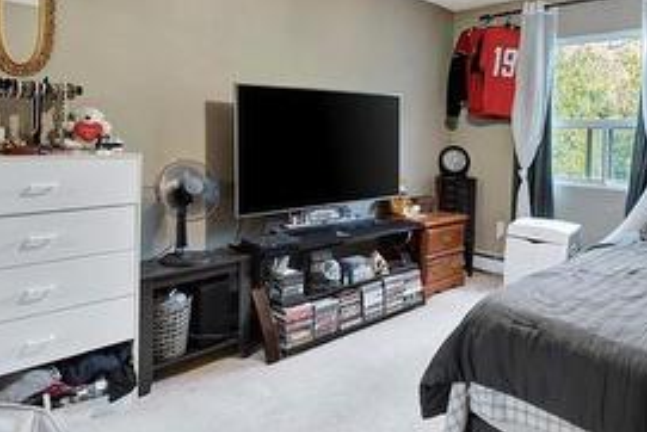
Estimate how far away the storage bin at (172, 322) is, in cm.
240.2
